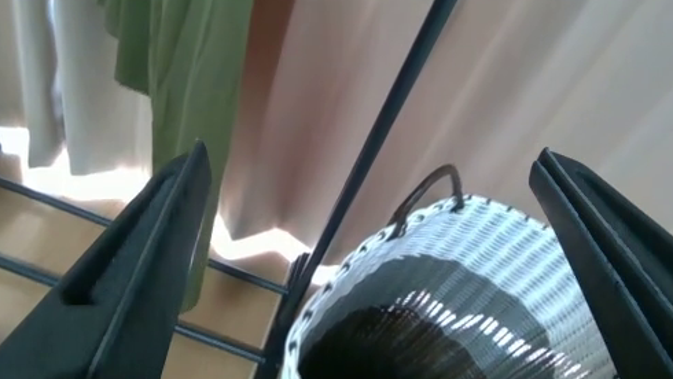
Of the spot at x=444, y=203 and the spot at x=353, y=114, the one in front from the camera's view is the spot at x=444, y=203.
The spot at x=603, y=6 lies at roughly 592 millimeters from the camera.
Out of the spot at x=283, y=17 and the spot at x=70, y=107, the one further from the camera is the spot at x=70, y=107.
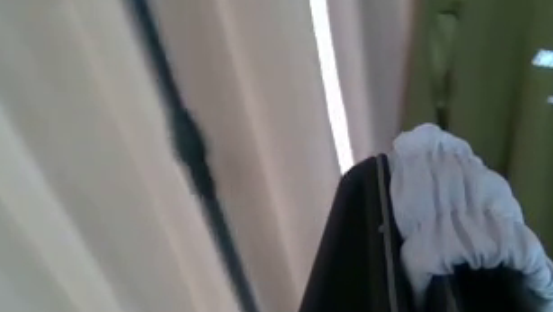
Of the spot at x=436, y=103 and the spot at x=51, y=264, the one in front from the camera's view is the spot at x=436, y=103.
The spot at x=460, y=107 lies at roughly 811 millimeters from the camera.
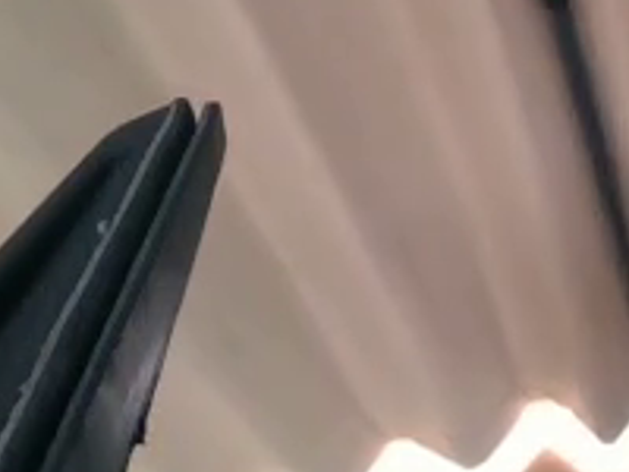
Of the spot at x=589, y=262 and the spot at x=187, y=7, the one in front from the camera's view is the spot at x=187, y=7.
The spot at x=228, y=29 lies at roughly 889 millimeters from the camera.
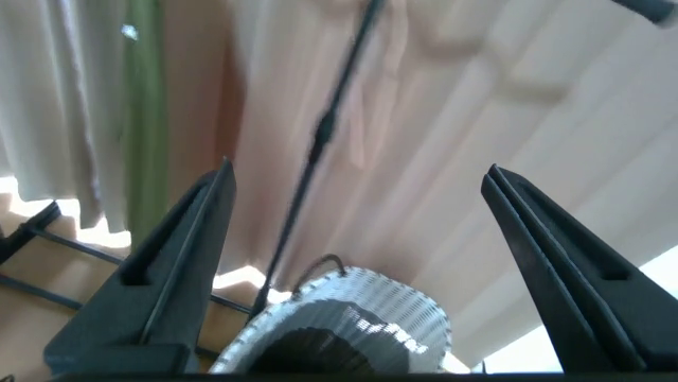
Of the spot at x=216, y=320 and the spot at x=589, y=120, the one in front from the camera's view is the spot at x=589, y=120.
The spot at x=444, y=284 lies at roughly 1013 millimeters from the camera.
